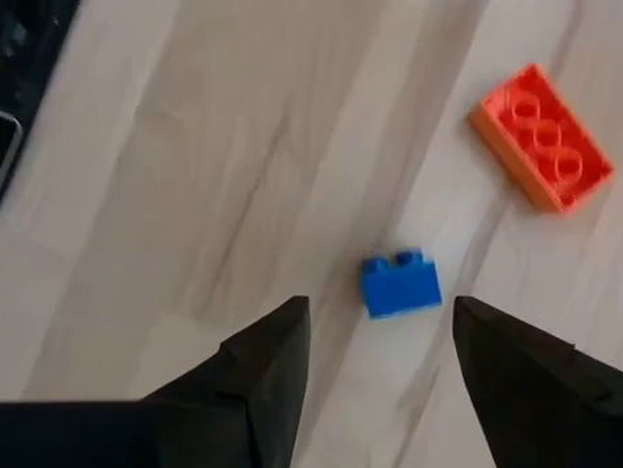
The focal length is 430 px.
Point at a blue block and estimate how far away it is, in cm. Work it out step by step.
Position in the image: (401, 288)
Opposite edges: (363, 291), (436, 275)
Size in pixels = sqrt((436 - 363)^2 + (291 - 275)^2) = 75 px
Physical size: about 3.2 cm
Distance = focal length * physical size / size in pixels = 430 * 3.2 / 75 = 18.3 cm
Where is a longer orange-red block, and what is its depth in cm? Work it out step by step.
Position in the image: (549, 156)
Opposite edges: (499, 87), (583, 198)
Size in pixels = sqrt((583 - 499)^2 + (198 - 87)^2) = 139 px
Physical size: about 6.4 cm
Distance = focal length * physical size / size in pixels = 430 * 6.4 / 139 = 19.8 cm
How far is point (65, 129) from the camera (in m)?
0.208
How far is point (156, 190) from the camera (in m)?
0.210
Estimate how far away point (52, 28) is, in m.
0.205
